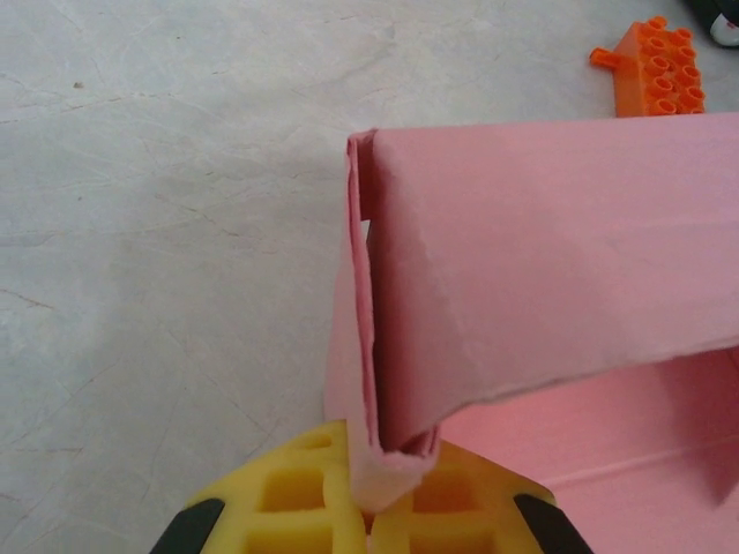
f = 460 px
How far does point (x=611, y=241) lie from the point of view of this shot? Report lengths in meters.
0.073 m
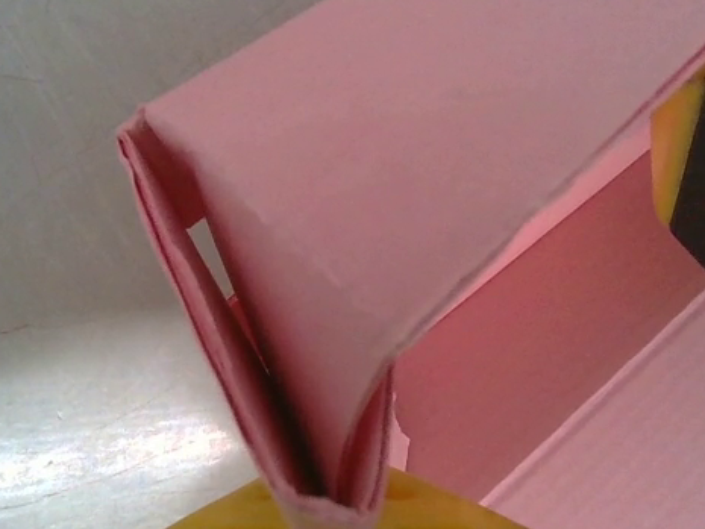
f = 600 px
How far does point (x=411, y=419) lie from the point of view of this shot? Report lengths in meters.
0.158 m
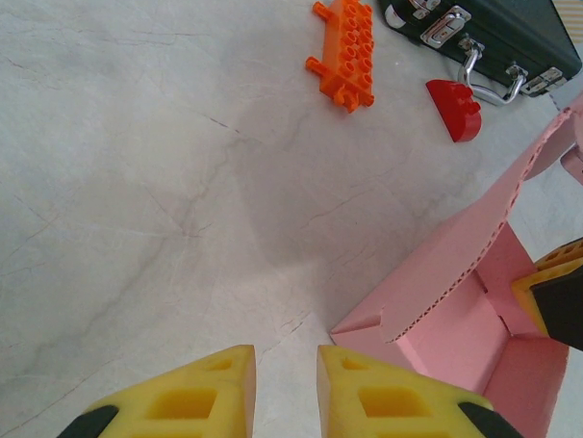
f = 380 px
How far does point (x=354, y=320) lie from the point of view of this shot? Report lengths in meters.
0.186 m
